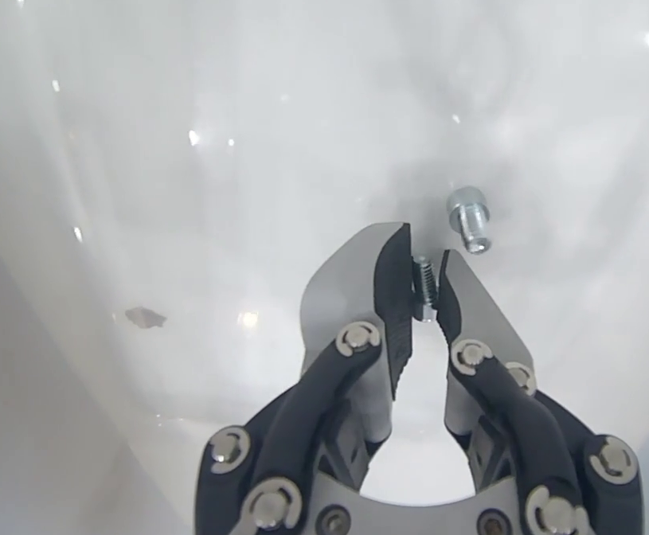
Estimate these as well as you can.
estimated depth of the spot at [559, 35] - 87 millimetres
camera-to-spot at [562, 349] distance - 145 millimetres
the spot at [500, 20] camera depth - 89 millimetres
